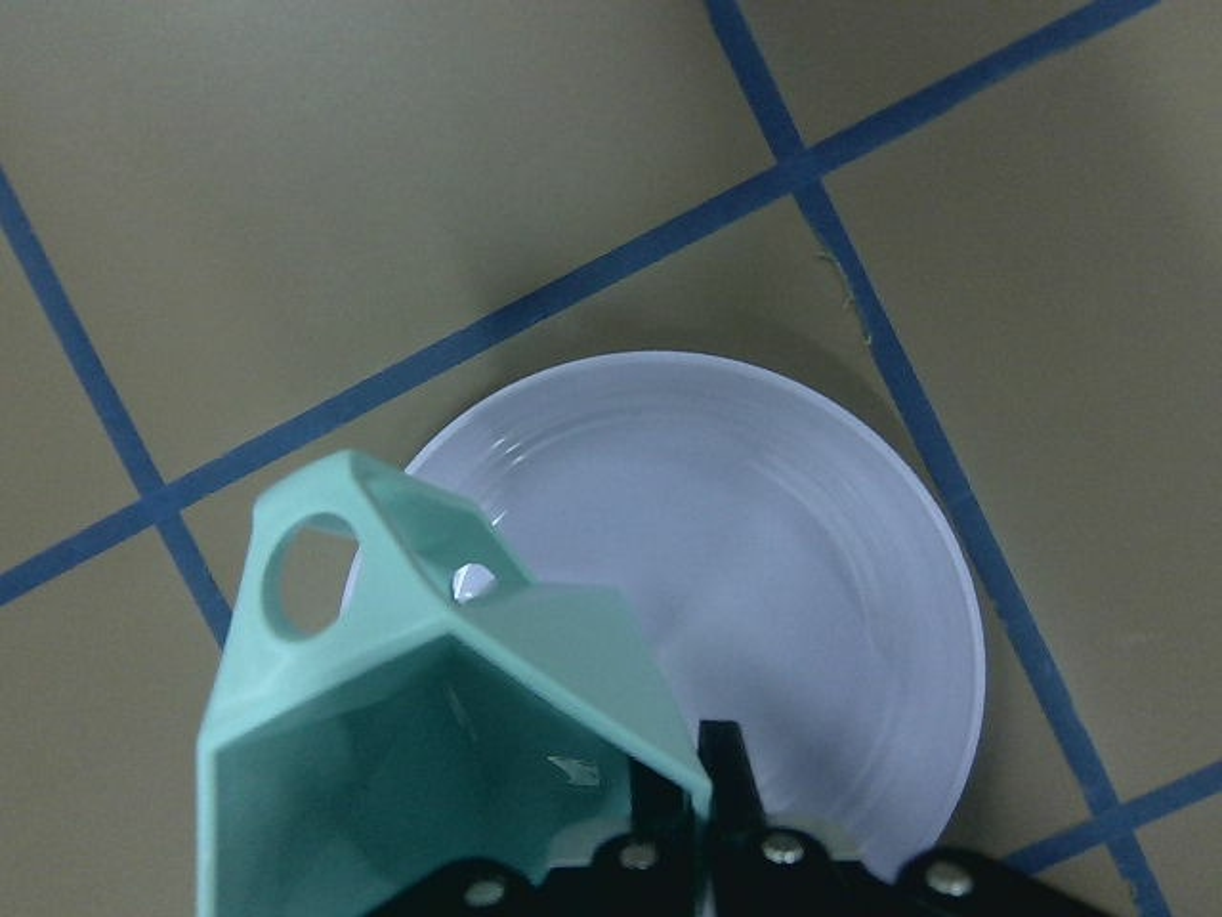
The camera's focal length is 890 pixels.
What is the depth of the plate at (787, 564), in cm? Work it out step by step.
True size ≈ 17.4 cm
Edges: (553, 369), (971, 764)
Apparent size = √((971 - 553)² + (764 - 369)²) = 575 px
Distance from the camera = focal length · true size / apparent size = 890 · 17.4 / 575 = 26.9 cm
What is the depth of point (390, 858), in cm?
17.3
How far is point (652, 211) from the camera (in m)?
0.28
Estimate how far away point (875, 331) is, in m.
0.28
